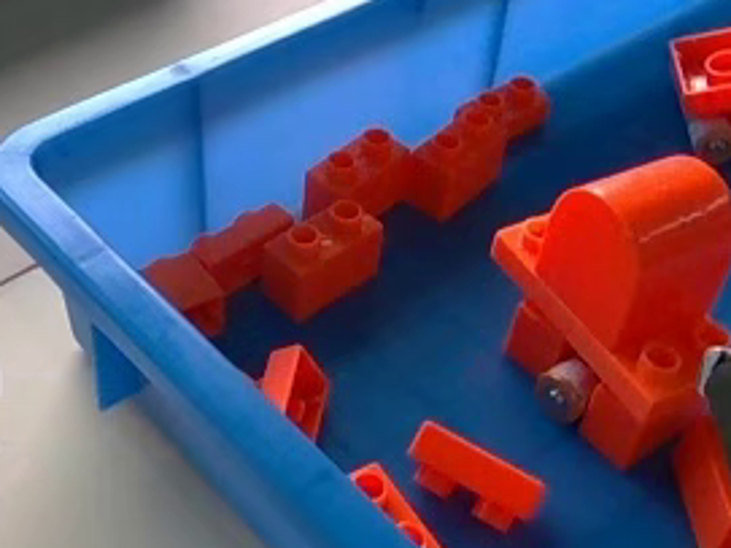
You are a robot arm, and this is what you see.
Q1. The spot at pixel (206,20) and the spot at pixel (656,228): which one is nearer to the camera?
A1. spot at pixel (656,228)

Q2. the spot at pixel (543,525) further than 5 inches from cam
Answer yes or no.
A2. yes

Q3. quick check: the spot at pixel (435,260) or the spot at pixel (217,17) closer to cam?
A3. spot at pixel (435,260)

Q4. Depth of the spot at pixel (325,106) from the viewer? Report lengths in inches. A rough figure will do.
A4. 11

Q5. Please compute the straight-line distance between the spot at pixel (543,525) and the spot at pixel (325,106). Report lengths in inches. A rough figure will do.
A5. 5

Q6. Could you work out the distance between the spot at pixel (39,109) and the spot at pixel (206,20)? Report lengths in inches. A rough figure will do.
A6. 3

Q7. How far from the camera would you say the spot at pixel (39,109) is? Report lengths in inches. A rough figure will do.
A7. 13

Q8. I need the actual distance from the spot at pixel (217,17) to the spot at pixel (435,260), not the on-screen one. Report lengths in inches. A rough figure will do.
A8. 5

